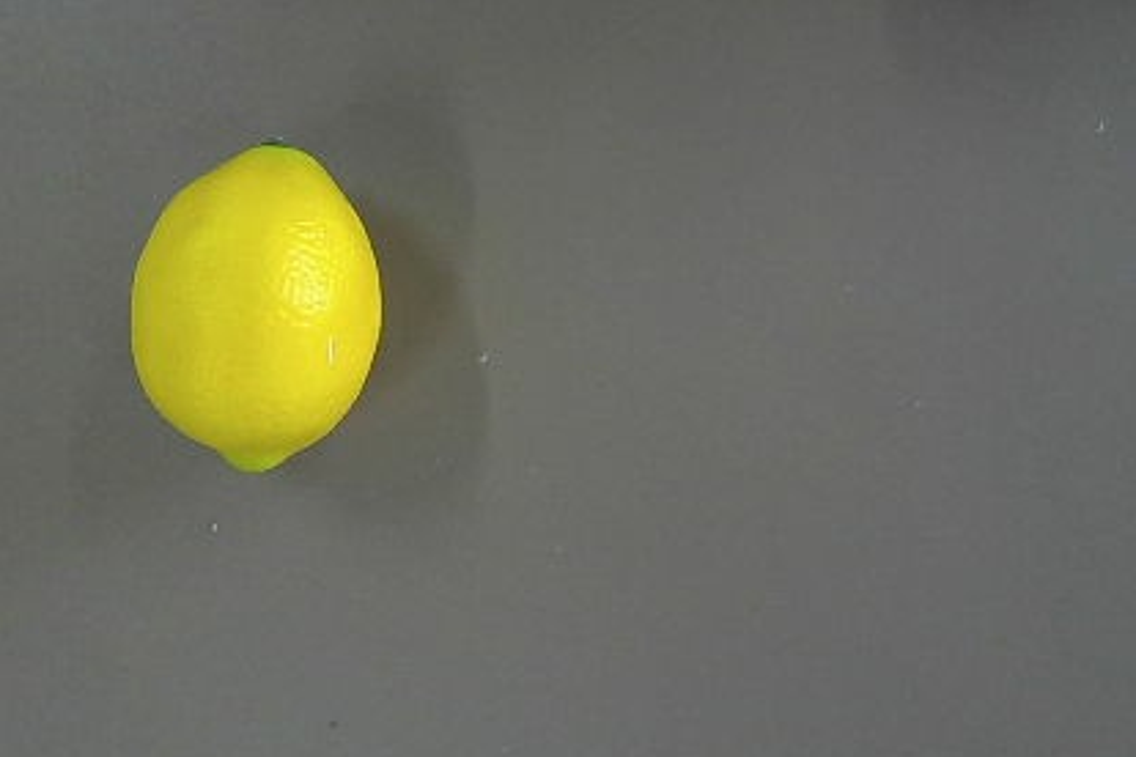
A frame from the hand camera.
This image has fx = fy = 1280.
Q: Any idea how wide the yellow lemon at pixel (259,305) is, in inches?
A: Best guess: 2.8 in.
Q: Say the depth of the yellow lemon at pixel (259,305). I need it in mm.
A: The depth is 336 mm.
